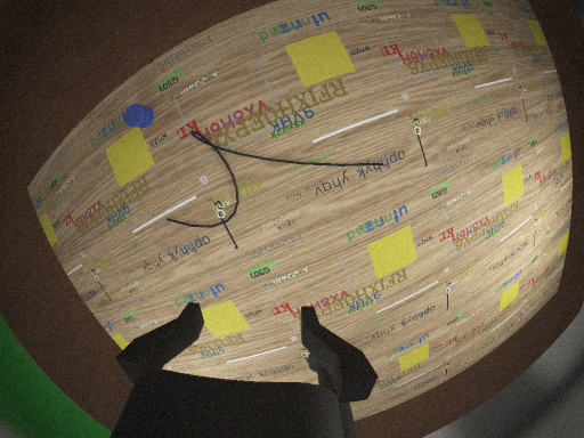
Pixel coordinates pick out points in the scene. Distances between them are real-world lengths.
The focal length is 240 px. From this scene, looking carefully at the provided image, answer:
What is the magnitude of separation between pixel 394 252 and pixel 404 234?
40mm

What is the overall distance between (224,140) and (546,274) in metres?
1.100

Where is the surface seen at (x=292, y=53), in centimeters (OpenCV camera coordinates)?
(0.1, -26.2, 31.4)

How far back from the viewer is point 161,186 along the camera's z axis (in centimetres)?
36.7

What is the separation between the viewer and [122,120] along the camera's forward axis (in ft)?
1.072

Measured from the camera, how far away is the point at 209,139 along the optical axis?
1.148 ft

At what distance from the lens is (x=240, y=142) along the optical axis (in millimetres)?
354

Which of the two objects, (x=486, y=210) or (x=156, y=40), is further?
(x=156, y=40)

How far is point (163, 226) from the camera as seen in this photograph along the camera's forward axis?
388mm

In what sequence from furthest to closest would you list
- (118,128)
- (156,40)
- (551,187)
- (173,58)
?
(156,40)
(551,187)
(118,128)
(173,58)

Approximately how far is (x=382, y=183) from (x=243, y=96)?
0.878 ft

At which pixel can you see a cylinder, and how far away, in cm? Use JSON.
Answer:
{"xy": [138, 115], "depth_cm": 29.3}

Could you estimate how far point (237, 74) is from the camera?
321 mm

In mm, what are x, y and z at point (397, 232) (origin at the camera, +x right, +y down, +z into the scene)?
(194, 24, 410)

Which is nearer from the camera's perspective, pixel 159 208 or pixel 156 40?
pixel 159 208

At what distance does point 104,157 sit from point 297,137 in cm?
36.2

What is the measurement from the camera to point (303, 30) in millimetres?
302

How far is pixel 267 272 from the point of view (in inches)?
16.57
